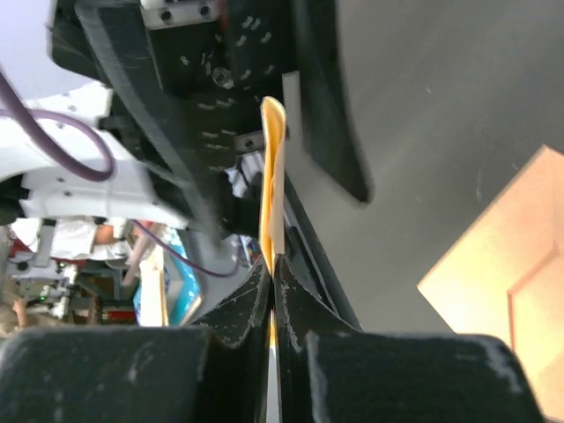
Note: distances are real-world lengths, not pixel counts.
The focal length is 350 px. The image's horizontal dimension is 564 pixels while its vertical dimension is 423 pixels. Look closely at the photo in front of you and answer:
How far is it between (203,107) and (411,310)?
279 mm

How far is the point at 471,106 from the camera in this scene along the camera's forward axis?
12.86 inches

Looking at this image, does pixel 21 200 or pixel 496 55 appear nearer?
pixel 496 55

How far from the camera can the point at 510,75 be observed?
0.988ft

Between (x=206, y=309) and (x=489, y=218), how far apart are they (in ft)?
1.877

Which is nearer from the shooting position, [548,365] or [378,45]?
[548,365]

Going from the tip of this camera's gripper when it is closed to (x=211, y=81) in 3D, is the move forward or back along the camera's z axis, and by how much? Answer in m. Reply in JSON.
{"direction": "forward", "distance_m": 0.036}

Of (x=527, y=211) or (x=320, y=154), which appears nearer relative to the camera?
(x=320, y=154)

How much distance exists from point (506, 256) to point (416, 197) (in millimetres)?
104

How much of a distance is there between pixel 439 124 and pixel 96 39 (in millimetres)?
316

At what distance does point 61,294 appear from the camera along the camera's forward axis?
2.977 metres

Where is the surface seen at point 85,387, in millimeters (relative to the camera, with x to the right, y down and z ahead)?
(-17, 15, 30)

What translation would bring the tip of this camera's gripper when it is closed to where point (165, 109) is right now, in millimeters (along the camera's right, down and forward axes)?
(-50, -68, 9)

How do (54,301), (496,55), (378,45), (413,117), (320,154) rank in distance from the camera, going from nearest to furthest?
(320,154) → (496,55) → (413,117) → (378,45) → (54,301)

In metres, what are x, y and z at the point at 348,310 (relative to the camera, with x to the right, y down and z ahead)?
(0.080, 0.115, 0.412)

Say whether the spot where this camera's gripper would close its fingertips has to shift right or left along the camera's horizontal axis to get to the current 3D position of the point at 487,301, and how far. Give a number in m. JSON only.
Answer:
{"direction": "right", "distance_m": 0.177}

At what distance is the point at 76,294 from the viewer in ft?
9.858

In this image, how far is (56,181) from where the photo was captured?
1.345 feet

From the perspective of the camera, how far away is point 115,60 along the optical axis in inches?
5.96

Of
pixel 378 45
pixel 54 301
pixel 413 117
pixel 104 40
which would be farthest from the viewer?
pixel 54 301

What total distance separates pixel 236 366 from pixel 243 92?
0.178 metres

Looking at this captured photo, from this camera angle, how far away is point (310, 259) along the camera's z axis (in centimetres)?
48.2

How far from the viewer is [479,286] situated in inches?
11.60

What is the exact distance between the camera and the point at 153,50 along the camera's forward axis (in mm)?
158

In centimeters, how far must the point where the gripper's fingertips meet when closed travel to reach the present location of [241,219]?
39.7

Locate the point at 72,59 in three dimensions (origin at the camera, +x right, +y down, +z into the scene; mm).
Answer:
(-144, -107, 235)

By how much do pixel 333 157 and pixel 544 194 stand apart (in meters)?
0.201
